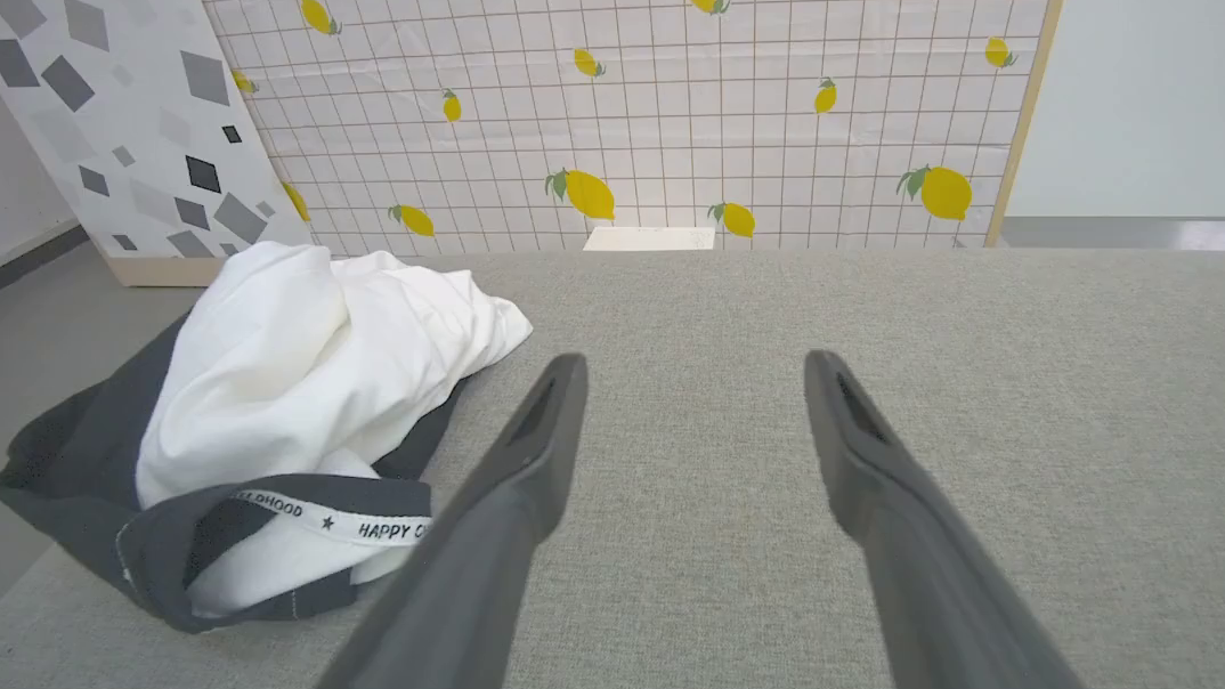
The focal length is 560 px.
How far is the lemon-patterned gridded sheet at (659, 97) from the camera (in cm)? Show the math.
True size ≈ 124.6 cm
Endpoints: (246, 97), (1022, 97)
Apparent size = 1022 − 246 = 776 px
Distance from the camera = focal length × true size ÷ apparent size = 560 × 124.6 ÷ 776 = 89.9 cm
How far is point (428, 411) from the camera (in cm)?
30.3
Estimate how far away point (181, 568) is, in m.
0.19
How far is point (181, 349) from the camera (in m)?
0.23
